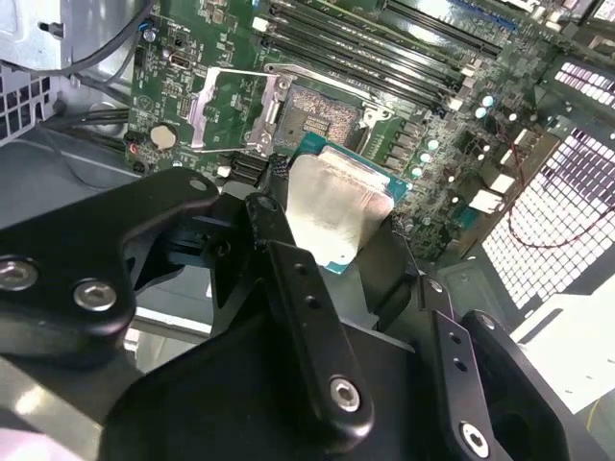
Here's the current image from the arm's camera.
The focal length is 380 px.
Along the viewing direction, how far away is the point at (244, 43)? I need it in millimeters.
It's 270 millimeters away.

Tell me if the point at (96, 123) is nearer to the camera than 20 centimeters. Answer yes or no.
no

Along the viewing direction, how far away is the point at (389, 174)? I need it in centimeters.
Looks like 14.2 centimeters.

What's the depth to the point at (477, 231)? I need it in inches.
Its depth is about 13.0 inches.

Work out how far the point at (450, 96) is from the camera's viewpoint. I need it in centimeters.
It's 27.7 centimeters away.

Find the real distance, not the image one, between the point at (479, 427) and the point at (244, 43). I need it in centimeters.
roughly 27.3 centimeters

